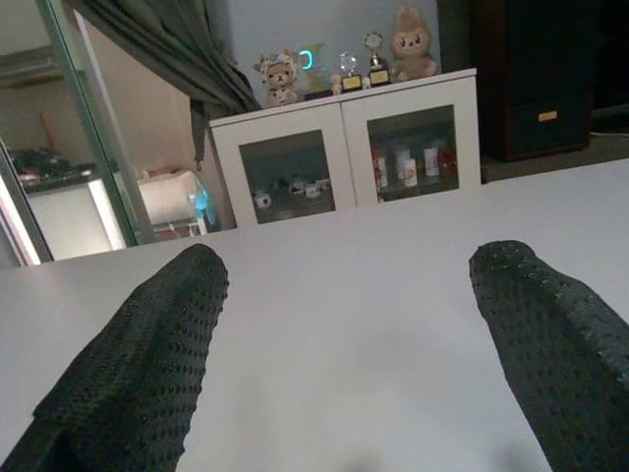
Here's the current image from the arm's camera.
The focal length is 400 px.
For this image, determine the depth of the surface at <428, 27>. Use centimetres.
In this image, the depth of the surface at <428, 27> is roughly 117.7 centimetres.

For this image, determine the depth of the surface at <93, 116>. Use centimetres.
In this image, the depth of the surface at <93, 116> is roughly 124.3 centimetres.

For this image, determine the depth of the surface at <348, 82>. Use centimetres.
In this image, the depth of the surface at <348, 82> is roughly 116.8 centimetres.

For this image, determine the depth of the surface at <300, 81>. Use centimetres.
In this image, the depth of the surface at <300, 81> is roughly 119.2 centimetres.

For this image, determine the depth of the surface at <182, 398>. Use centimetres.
In this image, the depth of the surface at <182, 398> is roughly 7.4 centimetres.

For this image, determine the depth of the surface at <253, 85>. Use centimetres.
In this image, the depth of the surface at <253, 85> is roughly 122.0 centimetres.

